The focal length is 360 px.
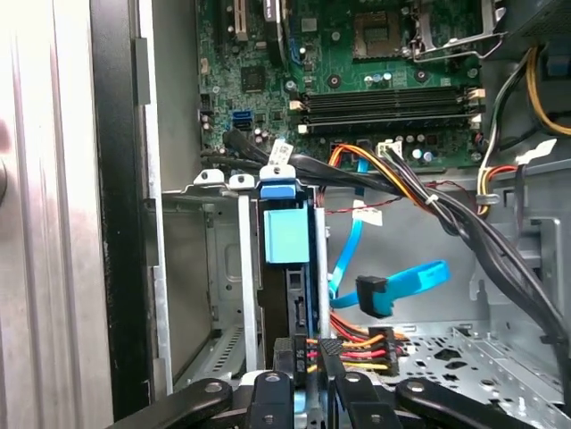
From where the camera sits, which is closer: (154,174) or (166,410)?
(166,410)

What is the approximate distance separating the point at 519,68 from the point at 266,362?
11.95 inches

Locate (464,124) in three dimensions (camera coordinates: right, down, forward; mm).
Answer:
(154, -80, 298)

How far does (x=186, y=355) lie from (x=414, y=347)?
185mm

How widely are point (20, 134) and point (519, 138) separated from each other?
0.470 m

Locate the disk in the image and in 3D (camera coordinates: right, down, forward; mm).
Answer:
(287, 269), at (2, 25, 178)

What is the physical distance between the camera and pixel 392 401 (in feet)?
0.354

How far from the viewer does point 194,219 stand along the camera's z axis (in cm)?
29.6

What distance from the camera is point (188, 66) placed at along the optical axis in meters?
0.291

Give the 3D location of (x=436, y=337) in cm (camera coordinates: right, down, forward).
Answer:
(13.6, 10.6, 31.3)

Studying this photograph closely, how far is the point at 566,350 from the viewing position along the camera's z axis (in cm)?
18.3

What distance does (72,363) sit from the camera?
1.142 ft

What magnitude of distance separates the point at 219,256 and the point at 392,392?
241mm

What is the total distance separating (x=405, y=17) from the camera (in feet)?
0.989

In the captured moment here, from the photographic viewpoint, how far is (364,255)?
32.8 cm

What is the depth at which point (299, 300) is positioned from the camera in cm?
17.9

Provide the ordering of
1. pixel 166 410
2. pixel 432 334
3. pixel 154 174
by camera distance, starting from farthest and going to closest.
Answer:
pixel 432 334 → pixel 154 174 → pixel 166 410

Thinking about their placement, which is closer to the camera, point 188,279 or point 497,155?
point 188,279
